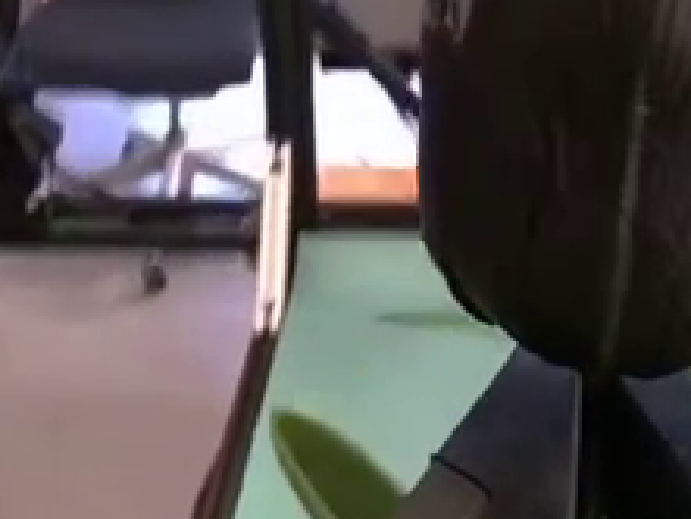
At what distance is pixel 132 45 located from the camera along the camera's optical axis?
219.2 cm

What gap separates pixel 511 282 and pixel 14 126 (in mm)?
849

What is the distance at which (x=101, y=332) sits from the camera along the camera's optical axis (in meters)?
2.31

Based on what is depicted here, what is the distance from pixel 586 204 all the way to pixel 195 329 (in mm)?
2258

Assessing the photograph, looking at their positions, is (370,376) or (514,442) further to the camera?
(370,376)

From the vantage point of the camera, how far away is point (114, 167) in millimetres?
2705

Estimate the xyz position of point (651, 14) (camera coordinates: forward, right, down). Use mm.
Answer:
(77, 24, -20)

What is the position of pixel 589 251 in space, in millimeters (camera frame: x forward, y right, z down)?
(85, 21, -1)

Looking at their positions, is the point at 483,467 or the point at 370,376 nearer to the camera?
the point at 483,467

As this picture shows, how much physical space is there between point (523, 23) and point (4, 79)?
854 mm

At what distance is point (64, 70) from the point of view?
7.127 feet

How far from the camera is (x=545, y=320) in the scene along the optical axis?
8.9 cm

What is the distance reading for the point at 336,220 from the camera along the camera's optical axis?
918mm

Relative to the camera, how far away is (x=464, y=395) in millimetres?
738

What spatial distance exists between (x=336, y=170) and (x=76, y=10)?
153.2cm

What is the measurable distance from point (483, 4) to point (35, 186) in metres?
0.89

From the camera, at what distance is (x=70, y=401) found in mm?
2113

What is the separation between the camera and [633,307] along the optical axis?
86 mm

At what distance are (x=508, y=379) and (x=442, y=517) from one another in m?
0.03

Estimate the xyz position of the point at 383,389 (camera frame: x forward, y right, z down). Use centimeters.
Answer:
(74.6, 3.0, 9.3)
